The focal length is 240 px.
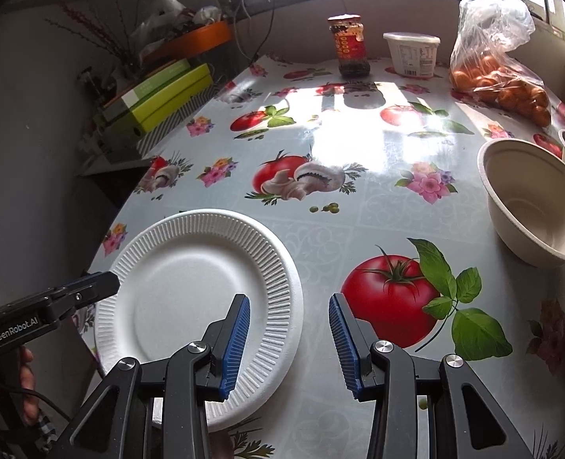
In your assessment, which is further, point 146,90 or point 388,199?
point 146,90

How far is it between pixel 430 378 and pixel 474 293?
0.332ft

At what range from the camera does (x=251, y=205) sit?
0.782 feet

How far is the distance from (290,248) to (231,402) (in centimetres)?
12.3

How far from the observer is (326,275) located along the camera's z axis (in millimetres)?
168

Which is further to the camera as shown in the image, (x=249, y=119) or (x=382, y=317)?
(x=249, y=119)

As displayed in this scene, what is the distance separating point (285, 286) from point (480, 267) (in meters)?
0.14

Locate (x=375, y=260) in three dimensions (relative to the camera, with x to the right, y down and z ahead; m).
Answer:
(0.067, 0.022, 0.164)

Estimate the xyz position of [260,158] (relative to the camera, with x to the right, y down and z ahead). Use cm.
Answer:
(-2.7, -8.7, 28.8)

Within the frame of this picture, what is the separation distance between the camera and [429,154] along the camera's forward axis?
0.21m

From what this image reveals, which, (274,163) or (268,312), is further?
(274,163)

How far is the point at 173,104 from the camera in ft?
1.64

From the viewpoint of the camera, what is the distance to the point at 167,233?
0.20 m

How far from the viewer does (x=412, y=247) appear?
0.524ft

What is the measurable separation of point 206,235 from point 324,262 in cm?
9.6

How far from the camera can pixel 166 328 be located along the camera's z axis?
159 mm

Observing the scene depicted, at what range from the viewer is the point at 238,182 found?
27.2cm

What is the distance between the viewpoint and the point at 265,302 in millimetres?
150

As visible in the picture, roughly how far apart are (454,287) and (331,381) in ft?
0.34

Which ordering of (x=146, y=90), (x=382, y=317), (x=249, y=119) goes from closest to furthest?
(x=382, y=317) < (x=249, y=119) < (x=146, y=90)

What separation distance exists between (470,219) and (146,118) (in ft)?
1.97

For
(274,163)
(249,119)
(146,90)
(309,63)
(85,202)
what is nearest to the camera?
(274,163)

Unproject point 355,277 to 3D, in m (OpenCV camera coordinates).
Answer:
(0.051, 0.033, 0.160)
